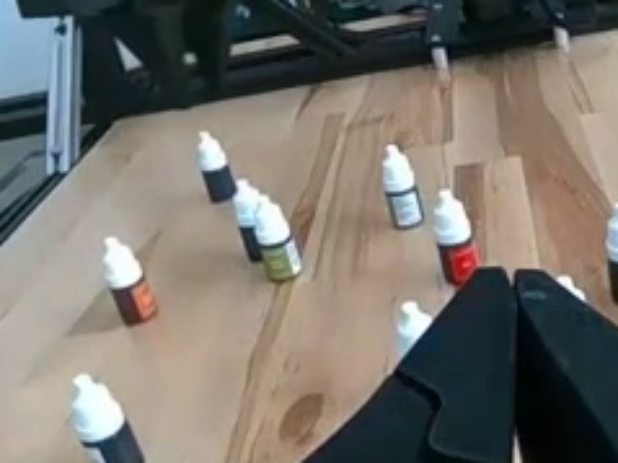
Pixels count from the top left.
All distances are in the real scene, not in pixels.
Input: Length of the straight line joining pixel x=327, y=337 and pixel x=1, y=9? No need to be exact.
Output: 313 cm
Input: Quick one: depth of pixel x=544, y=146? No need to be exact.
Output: 53 cm
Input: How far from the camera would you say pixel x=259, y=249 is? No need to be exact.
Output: 49 cm
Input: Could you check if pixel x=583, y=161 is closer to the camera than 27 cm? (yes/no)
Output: no
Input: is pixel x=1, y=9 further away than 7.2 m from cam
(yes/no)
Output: no
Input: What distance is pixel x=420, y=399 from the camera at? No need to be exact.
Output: 7 cm
